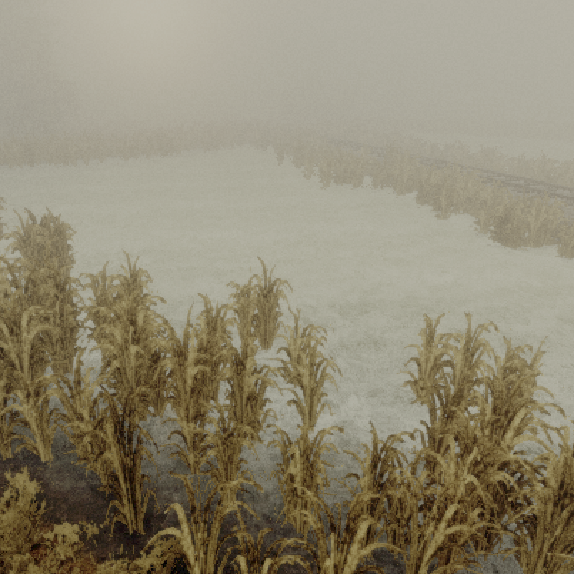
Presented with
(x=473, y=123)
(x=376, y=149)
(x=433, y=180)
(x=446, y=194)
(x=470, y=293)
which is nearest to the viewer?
(x=470, y=293)

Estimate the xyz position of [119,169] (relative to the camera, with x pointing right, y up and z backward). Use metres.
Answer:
(-11.16, 7.73, -30.00)

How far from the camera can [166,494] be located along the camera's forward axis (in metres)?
5.35

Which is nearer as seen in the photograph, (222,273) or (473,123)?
(222,273)

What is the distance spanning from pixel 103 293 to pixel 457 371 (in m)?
6.32

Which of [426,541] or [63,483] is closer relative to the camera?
[426,541]

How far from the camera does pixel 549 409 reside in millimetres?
7518

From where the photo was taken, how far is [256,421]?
18.7 ft

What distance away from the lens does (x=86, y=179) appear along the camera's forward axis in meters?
26.3

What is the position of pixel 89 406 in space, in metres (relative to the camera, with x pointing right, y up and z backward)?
(-2.27, -1.37, -5.03)

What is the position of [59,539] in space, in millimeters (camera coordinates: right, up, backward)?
(-2293, -2535, -4321)

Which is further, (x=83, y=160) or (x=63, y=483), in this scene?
(x=83, y=160)

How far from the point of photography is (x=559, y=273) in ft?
46.1

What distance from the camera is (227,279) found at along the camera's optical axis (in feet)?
41.5

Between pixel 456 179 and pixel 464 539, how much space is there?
740 inches

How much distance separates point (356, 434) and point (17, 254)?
1228 centimetres

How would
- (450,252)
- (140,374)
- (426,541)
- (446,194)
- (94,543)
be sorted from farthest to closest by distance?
(446,194)
(450,252)
(140,374)
(94,543)
(426,541)

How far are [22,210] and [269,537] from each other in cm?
1898

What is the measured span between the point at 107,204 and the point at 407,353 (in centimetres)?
1639

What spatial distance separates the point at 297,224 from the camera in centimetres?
1848

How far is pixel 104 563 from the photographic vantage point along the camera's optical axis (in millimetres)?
4452

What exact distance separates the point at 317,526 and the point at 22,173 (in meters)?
30.5
